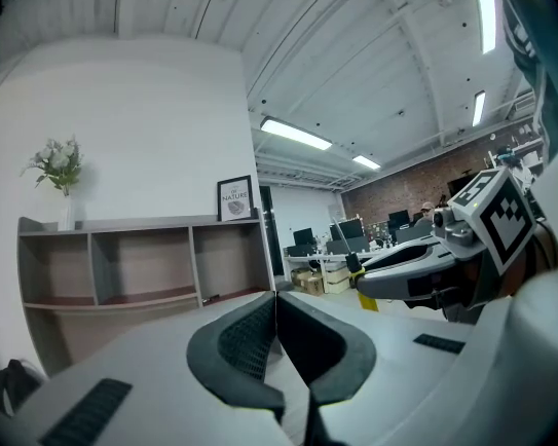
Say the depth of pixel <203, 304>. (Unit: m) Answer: 0.49 m
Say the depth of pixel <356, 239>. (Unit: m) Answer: 2.41 m
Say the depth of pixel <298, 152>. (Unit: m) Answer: 3.06 m
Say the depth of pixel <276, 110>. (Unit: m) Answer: 1.90 m
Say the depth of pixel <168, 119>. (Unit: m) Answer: 0.56 m
